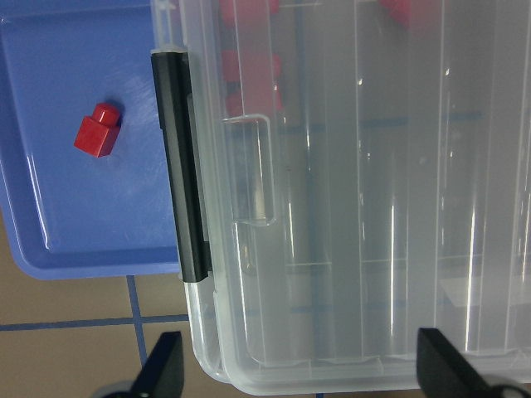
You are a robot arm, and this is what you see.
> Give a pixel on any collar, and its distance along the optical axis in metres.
I don't see any collar in this image.
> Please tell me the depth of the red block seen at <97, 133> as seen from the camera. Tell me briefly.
In this image, the depth of the red block seen at <97, 133> is roughly 0.424 meters.
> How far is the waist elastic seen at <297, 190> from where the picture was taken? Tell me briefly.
I don't see the waist elastic anywhere in the frame.
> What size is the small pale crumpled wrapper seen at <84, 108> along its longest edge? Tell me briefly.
This image doesn't seem to have a small pale crumpled wrapper in it.
